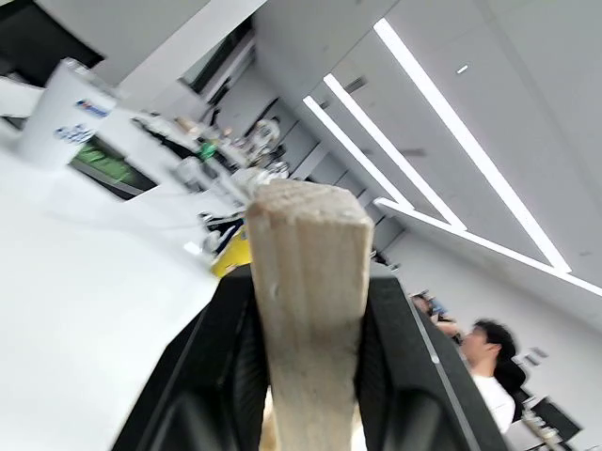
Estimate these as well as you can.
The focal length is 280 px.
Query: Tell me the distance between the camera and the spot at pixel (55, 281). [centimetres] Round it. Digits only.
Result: 32
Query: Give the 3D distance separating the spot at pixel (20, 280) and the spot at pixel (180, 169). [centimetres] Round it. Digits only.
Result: 75
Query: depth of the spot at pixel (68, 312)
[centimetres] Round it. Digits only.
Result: 30
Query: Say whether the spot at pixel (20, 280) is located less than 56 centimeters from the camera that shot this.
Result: Yep.
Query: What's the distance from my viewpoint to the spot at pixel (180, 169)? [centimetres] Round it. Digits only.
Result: 96
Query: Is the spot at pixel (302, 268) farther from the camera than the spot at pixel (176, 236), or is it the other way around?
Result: spot at pixel (176, 236)
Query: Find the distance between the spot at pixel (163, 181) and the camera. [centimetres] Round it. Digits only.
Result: 86
